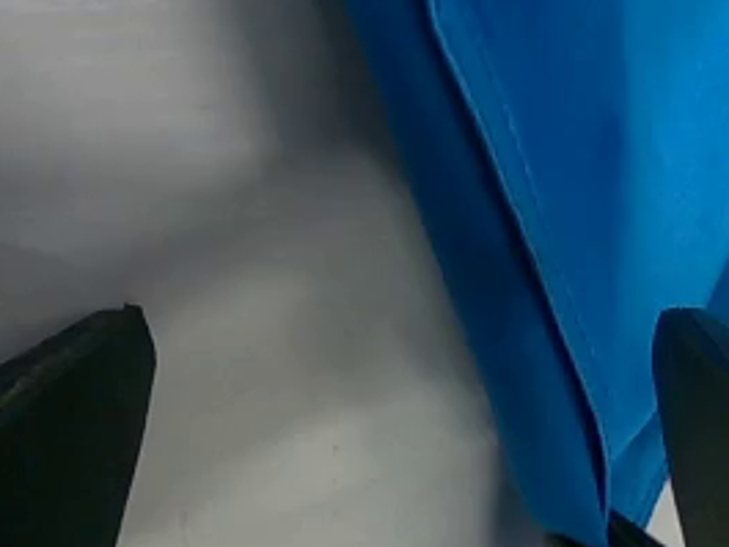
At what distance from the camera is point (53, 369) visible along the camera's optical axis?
119 millimetres

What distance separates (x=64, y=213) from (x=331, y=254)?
0.049 m

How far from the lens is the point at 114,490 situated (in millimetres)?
138

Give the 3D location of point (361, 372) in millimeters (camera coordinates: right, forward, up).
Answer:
(0, 196, -18)

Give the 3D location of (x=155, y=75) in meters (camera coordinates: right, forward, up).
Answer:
(-0.026, 0.137, 0.025)

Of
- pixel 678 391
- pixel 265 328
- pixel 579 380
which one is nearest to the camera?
pixel 678 391

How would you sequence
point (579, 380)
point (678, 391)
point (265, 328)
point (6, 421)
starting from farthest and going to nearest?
point (579, 380), point (265, 328), point (678, 391), point (6, 421)

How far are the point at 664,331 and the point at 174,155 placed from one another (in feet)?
0.228

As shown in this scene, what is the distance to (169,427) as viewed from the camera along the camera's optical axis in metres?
0.172

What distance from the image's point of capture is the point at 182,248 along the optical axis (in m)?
0.155

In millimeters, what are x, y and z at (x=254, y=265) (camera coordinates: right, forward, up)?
(-17, 165, 1)

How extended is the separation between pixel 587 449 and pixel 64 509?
0.119 metres

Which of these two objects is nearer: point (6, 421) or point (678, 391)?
point (6, 421)

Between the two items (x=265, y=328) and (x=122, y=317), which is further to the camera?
(x=265, y=328)

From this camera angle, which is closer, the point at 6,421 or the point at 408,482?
the point at 6,421

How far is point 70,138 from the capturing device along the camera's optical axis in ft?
0.440

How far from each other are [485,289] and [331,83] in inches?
2.01

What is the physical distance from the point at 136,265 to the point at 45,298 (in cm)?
1.3

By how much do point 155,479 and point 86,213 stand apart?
5.4 centimetres

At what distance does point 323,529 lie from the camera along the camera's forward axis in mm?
214

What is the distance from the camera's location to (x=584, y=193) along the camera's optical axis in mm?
195

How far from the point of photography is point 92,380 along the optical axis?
0.423 feet

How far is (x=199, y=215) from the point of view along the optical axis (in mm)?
154
